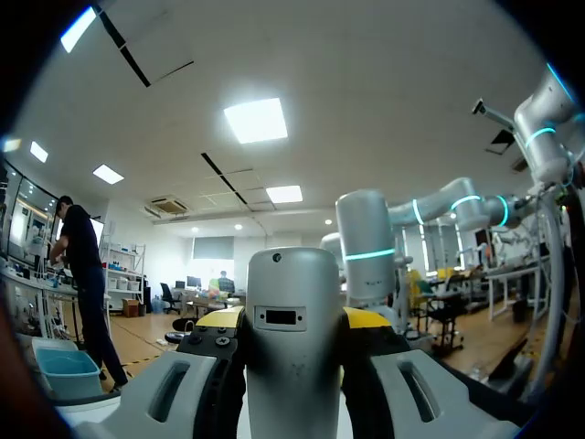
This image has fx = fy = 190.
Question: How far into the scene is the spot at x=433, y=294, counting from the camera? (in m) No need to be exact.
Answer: ~1.78 m

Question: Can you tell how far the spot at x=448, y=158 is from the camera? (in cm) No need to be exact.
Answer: ~232 cm

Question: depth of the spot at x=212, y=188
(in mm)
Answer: ~3221 mm

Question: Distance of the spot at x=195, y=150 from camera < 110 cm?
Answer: nope

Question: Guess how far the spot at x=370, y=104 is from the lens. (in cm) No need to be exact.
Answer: ~164 cm

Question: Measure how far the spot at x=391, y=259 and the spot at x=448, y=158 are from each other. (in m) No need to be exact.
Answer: ~3.28 m

